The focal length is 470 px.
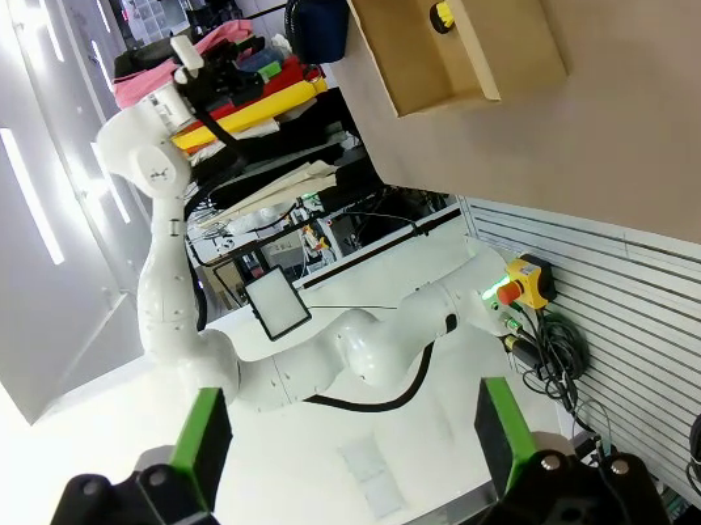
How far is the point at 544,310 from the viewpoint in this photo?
91.3cm

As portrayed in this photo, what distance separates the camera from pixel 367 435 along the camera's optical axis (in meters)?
2.195

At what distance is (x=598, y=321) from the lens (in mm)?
742

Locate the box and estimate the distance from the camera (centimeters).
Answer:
(502, 50), 35.6 centimeters

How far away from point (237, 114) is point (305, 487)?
178.0 cm

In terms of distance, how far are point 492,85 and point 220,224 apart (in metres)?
1.956

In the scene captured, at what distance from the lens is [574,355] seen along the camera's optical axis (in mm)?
826

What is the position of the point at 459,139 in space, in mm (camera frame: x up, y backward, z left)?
(175, -648, -155)

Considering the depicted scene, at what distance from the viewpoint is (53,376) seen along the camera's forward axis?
225.9 centimetres

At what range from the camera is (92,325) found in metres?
3.091

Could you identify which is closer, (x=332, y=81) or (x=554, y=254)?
(x=554, y=254)

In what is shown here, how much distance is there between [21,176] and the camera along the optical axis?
110.79 inches

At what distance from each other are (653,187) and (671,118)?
7.2 centimetres

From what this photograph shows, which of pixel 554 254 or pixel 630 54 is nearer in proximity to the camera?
pixel 630 54

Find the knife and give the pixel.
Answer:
(443, 17)

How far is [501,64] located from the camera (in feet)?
1.178

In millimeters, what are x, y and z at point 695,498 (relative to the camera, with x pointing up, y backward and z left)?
(-412, -590, -600)

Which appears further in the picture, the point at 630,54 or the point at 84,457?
the point at 84,457

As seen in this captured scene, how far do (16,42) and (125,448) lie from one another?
13.178 ft
